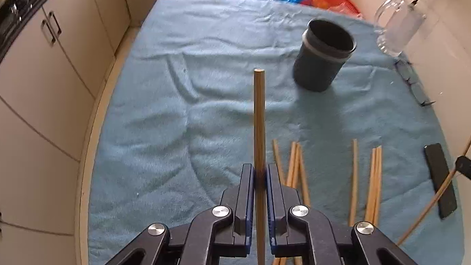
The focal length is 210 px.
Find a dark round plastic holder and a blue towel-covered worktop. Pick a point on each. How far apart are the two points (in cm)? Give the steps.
Dark round plastic holder: at (323, 55), depth ~ 28.5 cm
Blue towel-covered worktop: at (166, 127), depth ~ 27.3 cm
Difference across the image ~ 24.6 cm
Depth difference = 28.5 - 27.3 = 1.2 cm
Distance = sqrt(difference across the image**2 + depth difference**2) = sqrt(24.6**2 + 1.2**2) = 24.6 cm
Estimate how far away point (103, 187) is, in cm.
20.9
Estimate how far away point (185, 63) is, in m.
0.337
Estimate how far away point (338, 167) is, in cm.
29.0
